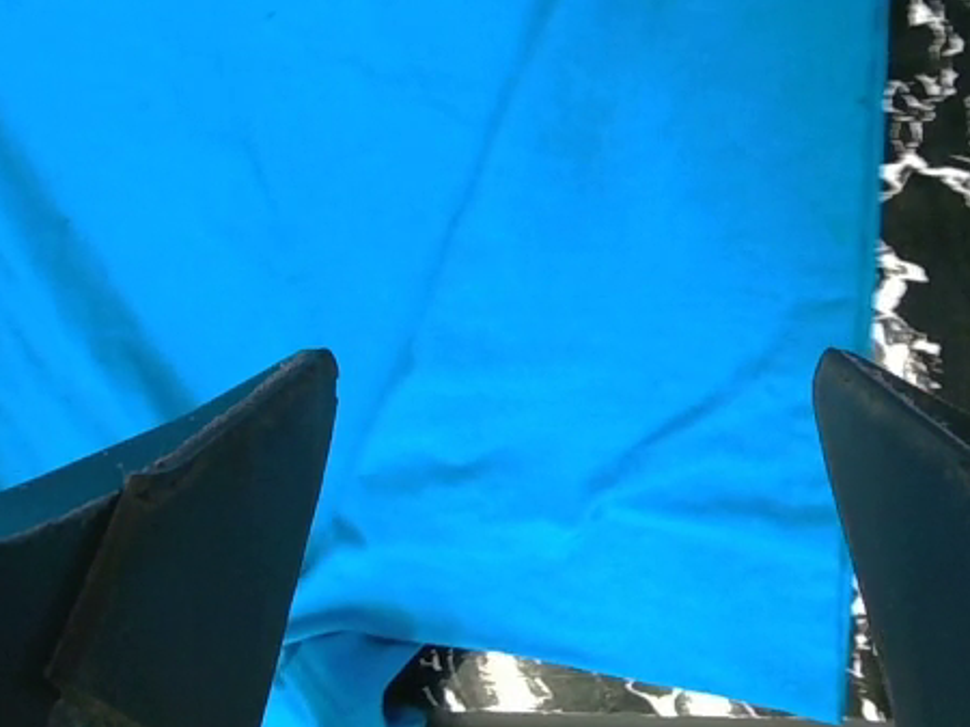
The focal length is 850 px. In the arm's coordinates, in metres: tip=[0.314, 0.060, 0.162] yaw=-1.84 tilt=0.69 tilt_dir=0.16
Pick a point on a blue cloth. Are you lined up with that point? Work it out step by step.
Blue cloth: at (440, 57)
Where the gripper would land if lowered vertically: (721, 211)
Error right in the image ≈ -0.102 m
Error up in the image ≈ 0.051 m
Image right, in the arm's axes = (cos(yaw), sin(yaw)) = (cos(-1.84), sin(-1.84)) = (-0.266, -0.964)
Image up, in the arm's axes = (-sin(yaw), cos(yaw)) = (0.964, -0.266)
Move = error right × image right + error up × image up = -0.102 × (-0.266, -0.964) + 0.051 × (0.964, -0.266) = (0.076, 0.085) m
Target = tip + move = (0.314, 0.060) + (0.076, 0.085) = (0.390, 0.145) m
Distance to move = √(0.076² + 0.085²) = 0.114 m
Lined up (within 0.02 m)? 0.114 ≥ 0.02, so no
